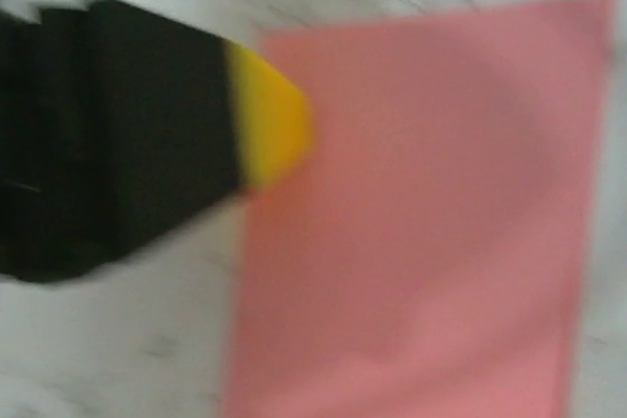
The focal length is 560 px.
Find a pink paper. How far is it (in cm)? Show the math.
Location: (413, 267)
Opposite edges: (241, 284), (573, 322)
Size in pixels = √((573 − 241)² + (322 − 284)²) = 334 px
True size ≈ 9.5 cm
Distance from the camera = focal length × true size ÷ size in pixels = 560 × 9.5 ÷ 334 = 15.9 cm
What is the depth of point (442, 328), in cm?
14.8
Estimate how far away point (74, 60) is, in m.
0.124
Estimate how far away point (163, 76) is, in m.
0.128
